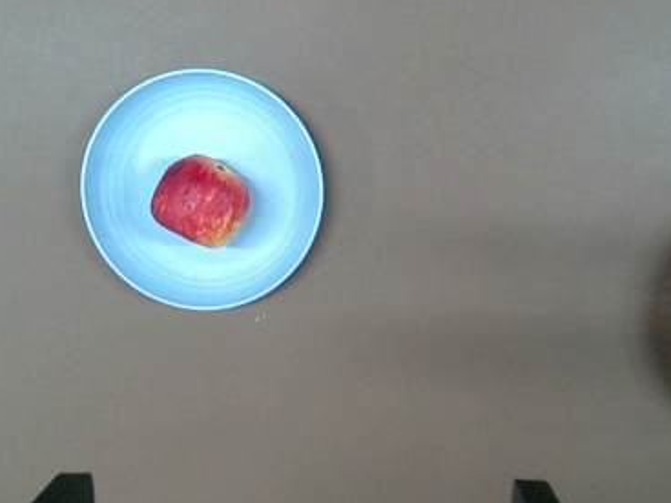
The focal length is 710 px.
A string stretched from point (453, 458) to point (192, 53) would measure 16.7 inches.
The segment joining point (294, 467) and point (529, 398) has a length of 8.8 inches.
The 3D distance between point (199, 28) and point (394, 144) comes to 7.4 inches.
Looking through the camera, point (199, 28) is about 23.1 inches away.
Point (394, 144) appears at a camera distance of 23.7 inches.
